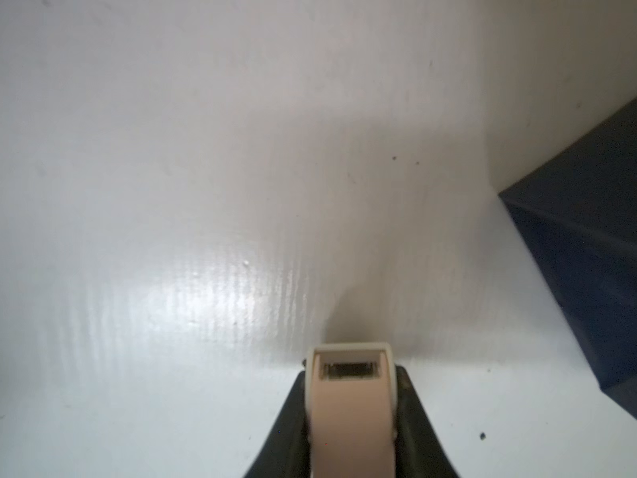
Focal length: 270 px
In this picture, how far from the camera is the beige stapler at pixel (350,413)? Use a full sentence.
The beige stapler at pixel (350,413) sits 2.9 in from the camera.
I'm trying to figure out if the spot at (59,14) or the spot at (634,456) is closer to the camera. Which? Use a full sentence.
Of the spot at (634,456) and the spot at (59,14), the one nearer the lens is the spot at (59,14).
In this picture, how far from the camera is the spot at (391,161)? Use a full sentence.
The distance between the lens and the spot at (391,161) is 3.6 in.
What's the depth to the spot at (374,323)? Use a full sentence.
Measured from the camera, the spot at (374,323) is 4.3 in away.
